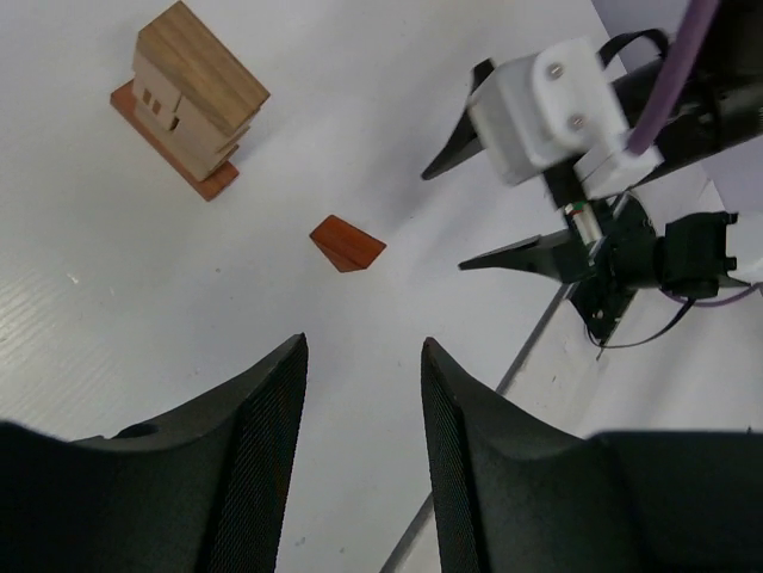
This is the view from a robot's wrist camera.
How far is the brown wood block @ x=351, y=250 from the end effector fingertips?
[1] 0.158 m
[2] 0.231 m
2
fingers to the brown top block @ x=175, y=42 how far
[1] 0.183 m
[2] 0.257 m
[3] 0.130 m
1
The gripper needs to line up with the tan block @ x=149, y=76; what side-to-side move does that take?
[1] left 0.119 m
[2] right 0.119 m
1
